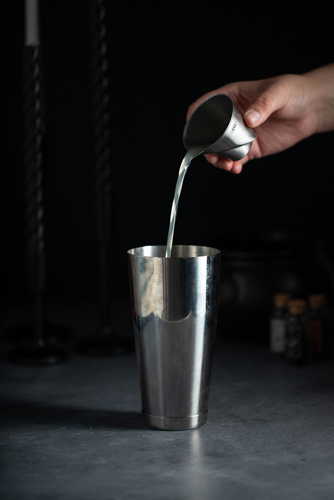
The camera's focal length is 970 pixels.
Camera-to-small glass bottle @ (278,326) range? Tell me briefly.
Around 107.6 centimeters.

Estimate the true distance between the surface at (221,342) and the small glass bottle @ (278,326). Answer in a sentence.
My estimate is 12.5 centimeters.

Tell me the distance between the surface at (105,345) and the surface at (147,325). Tell me briefly.
About 29.8 centimeters apart.

How far from the camera would you say the surface at (221,342) is? Tell me briefly.
Depth: 118.4 centimeters.

Identify whichever of the surface at (32,215) and the surface at (147,325) lies farther from the camera. Answer in a sentence.
The surface at (32,215) is the more distant one.

So how far away from us is the surface at (105,345) in this picture? Answer in a sentence.
I'd estimate 113.3 centimeters.

